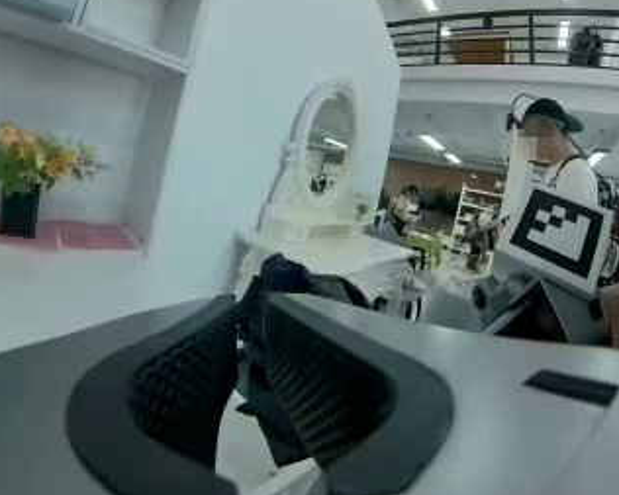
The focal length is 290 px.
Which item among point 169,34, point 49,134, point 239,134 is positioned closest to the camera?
point 49,134

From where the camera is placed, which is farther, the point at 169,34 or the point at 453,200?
the point at 453,200

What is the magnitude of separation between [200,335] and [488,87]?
14.664ft

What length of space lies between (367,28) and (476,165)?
197.54 inches

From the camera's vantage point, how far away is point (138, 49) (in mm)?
481

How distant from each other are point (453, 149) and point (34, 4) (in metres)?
6.224

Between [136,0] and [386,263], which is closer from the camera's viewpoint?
[136,0]

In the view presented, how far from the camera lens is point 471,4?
369.4cm

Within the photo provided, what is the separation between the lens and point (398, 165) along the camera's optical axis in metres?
5.721

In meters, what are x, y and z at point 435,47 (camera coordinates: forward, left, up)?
(3.606, -1.991, 2.730)

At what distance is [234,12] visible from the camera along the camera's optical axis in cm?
81.6

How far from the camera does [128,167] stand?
764 millimetres

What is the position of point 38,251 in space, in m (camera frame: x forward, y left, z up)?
(0.493, 0.575, -0.050)

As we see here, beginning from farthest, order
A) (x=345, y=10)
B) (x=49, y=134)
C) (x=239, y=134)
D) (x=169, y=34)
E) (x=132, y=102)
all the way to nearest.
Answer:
(x=345, y=10)
(x=239, y=134)
(x=132, y=102)
(x=169, y=34)
(x=49, y=134)

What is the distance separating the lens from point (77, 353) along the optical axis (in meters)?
0.066

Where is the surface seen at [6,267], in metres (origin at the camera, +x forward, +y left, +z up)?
(0.472, 0.655, -0.098)

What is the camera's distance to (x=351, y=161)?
1.698 metres

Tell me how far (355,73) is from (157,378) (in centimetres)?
186.7

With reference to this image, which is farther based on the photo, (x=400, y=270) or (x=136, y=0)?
(x=400, y=270)

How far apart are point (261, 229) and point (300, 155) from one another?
1.286 feet

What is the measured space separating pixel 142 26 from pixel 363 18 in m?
1.446

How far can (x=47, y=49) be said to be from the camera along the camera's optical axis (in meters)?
0.446

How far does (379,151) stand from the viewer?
209.3 cm
